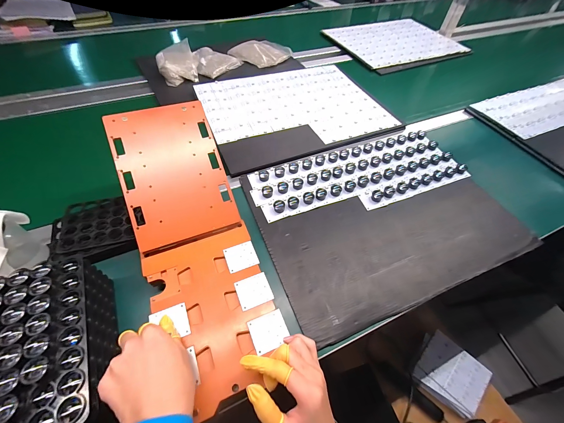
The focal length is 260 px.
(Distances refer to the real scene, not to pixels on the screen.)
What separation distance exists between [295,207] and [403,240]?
208 mm

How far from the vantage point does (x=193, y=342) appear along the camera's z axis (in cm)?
33.1

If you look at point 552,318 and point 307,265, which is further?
point 552,318

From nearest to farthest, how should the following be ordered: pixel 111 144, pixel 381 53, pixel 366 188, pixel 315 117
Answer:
pixel 111 144
pixel 366 188
pixel 315 117
pixel 381 53

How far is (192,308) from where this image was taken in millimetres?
358

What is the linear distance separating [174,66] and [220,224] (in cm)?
59.3

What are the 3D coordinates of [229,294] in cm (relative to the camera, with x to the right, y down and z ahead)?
(-7.7, 12.1, 37.1)

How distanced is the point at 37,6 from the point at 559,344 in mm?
2458

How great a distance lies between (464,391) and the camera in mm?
741

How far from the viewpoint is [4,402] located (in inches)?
9.32

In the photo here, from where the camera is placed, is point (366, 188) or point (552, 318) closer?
point (366, 188)

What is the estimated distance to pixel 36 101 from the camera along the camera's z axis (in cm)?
68.2

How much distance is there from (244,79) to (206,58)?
0.172 meters

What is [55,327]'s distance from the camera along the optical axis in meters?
0.284

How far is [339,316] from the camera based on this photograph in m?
0.385

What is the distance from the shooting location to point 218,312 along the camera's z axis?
13.99 inches

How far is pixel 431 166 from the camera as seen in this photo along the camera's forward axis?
22.95 inches

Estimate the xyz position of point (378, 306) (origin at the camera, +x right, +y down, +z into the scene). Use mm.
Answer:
(150, 147, 397)

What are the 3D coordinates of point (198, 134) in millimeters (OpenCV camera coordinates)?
(-146, -134, 446)

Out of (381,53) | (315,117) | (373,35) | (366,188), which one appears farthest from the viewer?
(373,35)

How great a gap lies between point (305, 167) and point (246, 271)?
275mm

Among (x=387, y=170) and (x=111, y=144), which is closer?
(x=111, y=144)

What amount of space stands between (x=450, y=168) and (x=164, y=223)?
1.951 feet
